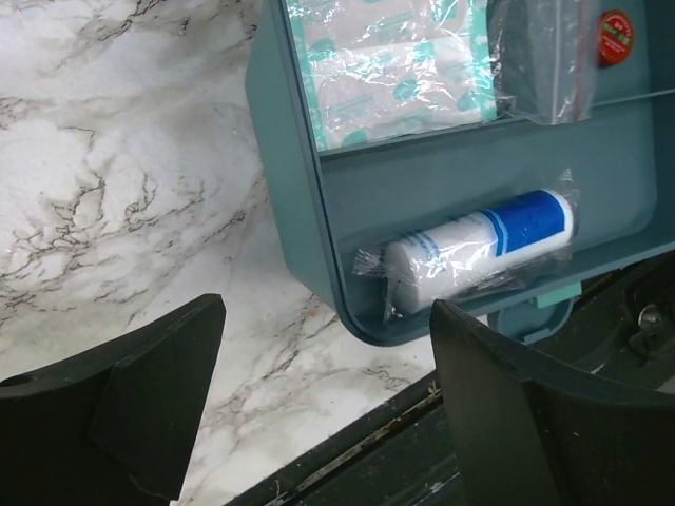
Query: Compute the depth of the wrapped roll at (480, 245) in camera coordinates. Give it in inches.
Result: It's about 6.6 in away.
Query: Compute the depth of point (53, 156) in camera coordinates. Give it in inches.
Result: It's about 9.0 in away.
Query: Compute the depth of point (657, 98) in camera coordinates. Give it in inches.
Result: It's about 8.8 in away.
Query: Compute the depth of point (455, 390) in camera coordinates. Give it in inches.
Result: It's about 4.5 in away.
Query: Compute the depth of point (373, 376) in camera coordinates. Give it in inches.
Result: It's about 12.1 in away.
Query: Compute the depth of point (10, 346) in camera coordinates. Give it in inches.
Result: It's about 9.1 in away.
